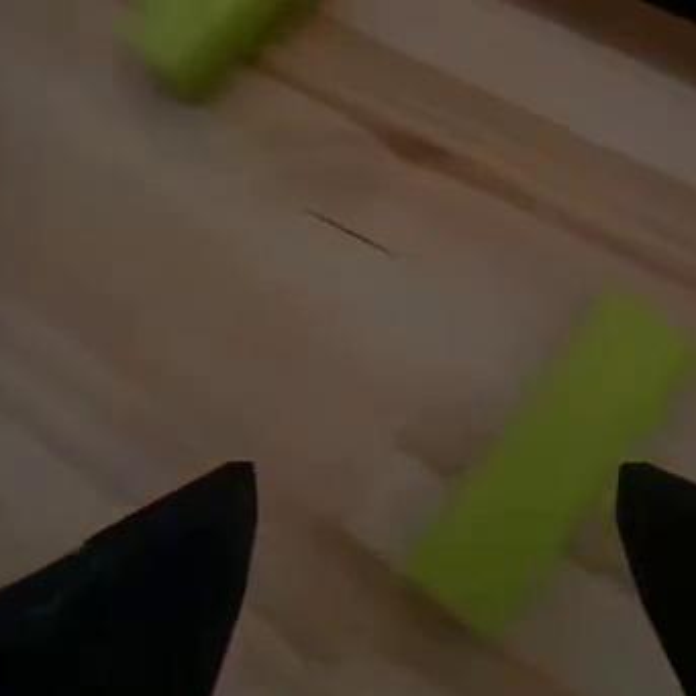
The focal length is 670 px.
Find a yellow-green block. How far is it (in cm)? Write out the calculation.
Position in the image: (492, 548)
Edge pixels: (445, 605), (662, 321)
Span in pixels = sqrt((662 - 445)^2 + (605 - 321)^2) = 357 px
True span: about 7.5 cm
Distance = focal length * true span / span in pixels = 670 * 7.5 / 357 = 14.1 cm
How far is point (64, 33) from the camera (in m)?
0.20
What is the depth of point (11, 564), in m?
0.16
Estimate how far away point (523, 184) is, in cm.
16.5
